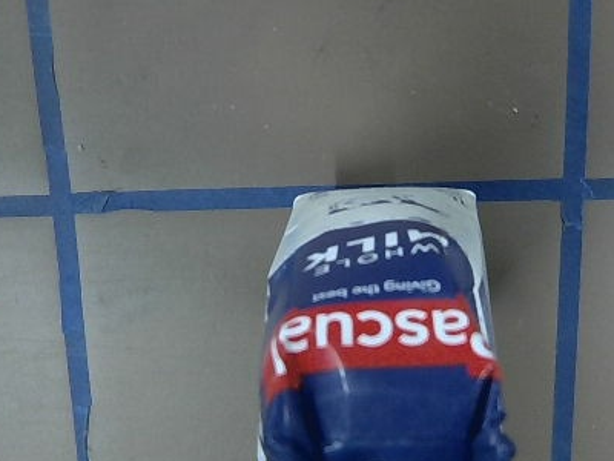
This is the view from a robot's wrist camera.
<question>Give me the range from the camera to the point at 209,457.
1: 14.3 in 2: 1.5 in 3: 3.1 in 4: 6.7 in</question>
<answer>1</answer>
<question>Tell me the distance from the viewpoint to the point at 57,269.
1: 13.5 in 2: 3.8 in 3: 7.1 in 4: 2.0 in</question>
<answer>1</answer>
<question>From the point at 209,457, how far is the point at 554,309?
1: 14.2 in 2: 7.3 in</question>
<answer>2</answer>
